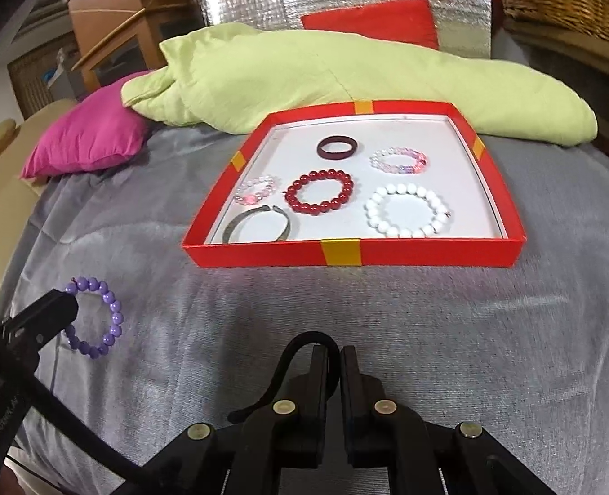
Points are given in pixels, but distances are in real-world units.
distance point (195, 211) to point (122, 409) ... 22.2 cm
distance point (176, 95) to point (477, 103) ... 48.3 cm
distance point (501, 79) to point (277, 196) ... 36.6 cm
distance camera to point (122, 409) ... 15.3 cm
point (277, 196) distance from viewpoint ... 27.0 cm
